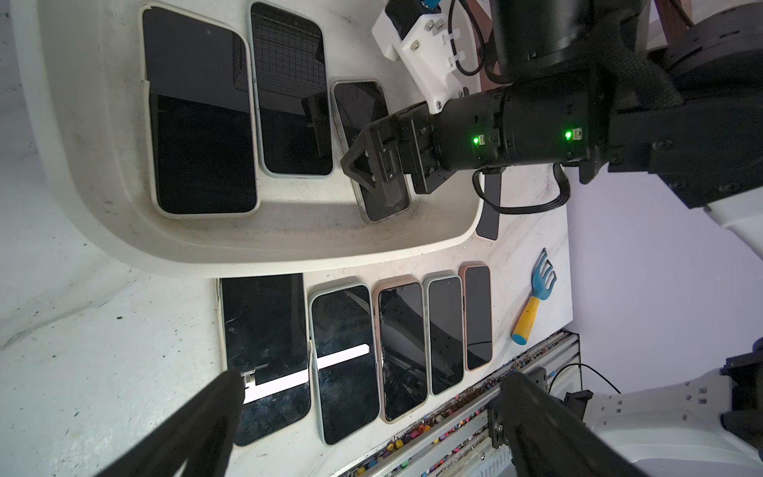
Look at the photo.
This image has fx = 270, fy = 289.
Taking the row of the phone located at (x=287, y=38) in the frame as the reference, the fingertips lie below it.
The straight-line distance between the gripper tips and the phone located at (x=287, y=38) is 0.301m.
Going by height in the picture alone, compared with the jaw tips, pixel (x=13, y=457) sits lower.
